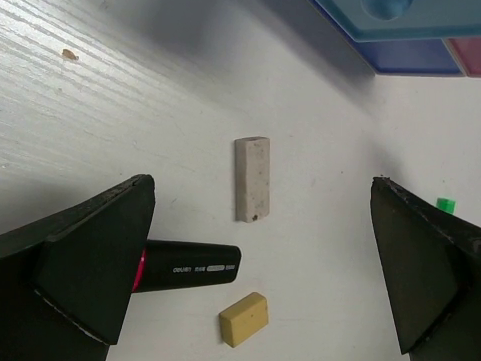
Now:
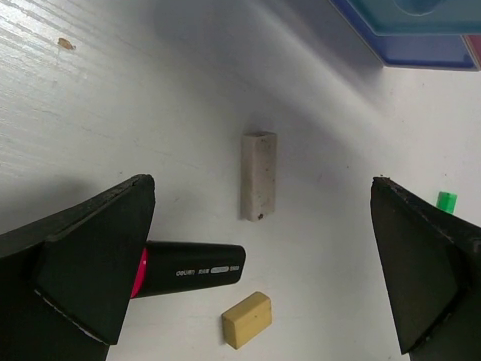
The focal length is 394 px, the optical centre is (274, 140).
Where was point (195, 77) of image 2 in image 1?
[190, 85]
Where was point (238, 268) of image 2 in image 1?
[234, 267]
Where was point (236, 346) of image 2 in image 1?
[233, 344]
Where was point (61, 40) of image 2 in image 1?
[65, 51]
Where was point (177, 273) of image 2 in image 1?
[174, 270]
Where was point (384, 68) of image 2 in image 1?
[376, 76]
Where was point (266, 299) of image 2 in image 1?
[262, 299]
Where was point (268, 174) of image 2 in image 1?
[262, 177]
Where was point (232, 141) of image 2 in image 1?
[227, 145]
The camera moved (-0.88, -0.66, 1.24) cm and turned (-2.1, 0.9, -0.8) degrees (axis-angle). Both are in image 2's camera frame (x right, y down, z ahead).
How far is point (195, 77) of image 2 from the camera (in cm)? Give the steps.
In image 1: (190, 85)
Lens distortion: small
With the camera's turn undone = (190, 85) rotated by (2.1, -0.9, 0.8) degrees = (184, 69)
Disparity in x = 184 − 195 = -11 px
Pixels from centre = 184 − 274 = -90 px
Depth = (focal length × move right − pixels from centre × move ahead) ÷ disparity = (394 × (-0.88) − (-90) × 1.24) ÷ (-11) = (-346.72 − (-111.6)) ÷ (-11) = -235.12 ÷ (-11) = 21.4 cm
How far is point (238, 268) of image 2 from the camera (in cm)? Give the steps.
In image 1: (234, 267)
Lens distortion: small
With the camera's turn undone = (234, 267) rotated by (2.1, -0.9, 0.8) degrees = (227, 251)
Disparity in y = 251 − 268 = -17 px
Pixels from centre = 251 − 140 = 111 px
Depth = (focal length × move down − pixels from centre × move ahead) ÷ disparity = (394 × (-0.66) − 111 × 1.24) ÷ (-17) = (-260.04 − 137.64) ÷ (-17) = -397.68 ÷ (-17) = 23.4 cm
